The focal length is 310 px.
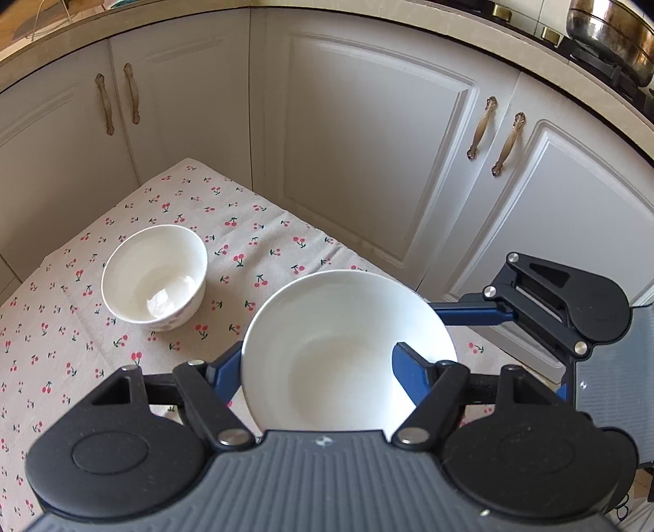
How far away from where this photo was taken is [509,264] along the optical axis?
0.153m

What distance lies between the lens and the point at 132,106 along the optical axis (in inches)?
18.14

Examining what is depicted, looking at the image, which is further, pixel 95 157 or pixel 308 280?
pixel 95 157

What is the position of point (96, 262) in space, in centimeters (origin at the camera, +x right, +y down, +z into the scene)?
(-27.7, -1.6, 29.6)

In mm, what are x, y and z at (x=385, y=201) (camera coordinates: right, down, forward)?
(150, -179, 721)

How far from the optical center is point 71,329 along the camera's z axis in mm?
243

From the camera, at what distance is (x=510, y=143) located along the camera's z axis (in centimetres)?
41.6

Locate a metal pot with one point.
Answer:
[609,32]

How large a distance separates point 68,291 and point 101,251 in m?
0.067

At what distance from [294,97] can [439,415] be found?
769 millimetres

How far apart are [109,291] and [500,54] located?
0.589m

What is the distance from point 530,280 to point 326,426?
135 mm

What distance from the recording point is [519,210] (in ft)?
1.642

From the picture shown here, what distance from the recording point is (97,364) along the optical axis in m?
0.229

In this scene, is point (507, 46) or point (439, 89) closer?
point (507, 46)

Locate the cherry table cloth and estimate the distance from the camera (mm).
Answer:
[254, 242], 330 mm

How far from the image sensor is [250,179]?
0.964 meters

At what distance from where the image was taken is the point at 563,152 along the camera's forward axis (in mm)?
373

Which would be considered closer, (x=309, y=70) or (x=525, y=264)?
(x=525, y=264)
